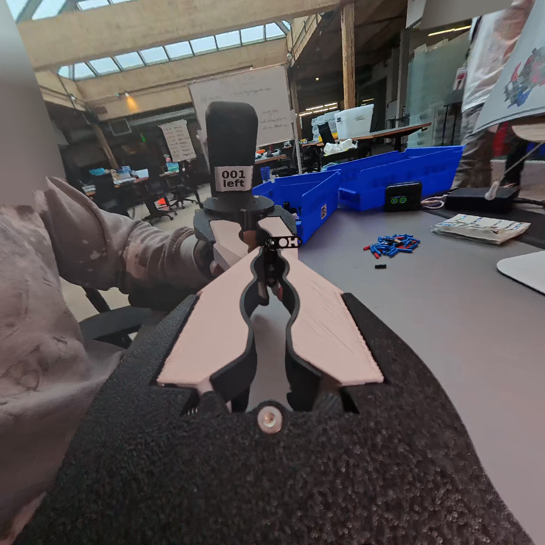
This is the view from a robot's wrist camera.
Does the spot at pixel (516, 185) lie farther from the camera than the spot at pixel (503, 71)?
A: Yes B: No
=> A
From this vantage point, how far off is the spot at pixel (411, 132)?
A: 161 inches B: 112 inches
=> B
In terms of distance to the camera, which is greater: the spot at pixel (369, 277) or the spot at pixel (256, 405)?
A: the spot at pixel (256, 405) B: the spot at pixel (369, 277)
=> B
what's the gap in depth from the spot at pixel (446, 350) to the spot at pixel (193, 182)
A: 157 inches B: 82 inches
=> A
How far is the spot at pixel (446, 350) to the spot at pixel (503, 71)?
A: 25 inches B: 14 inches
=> B
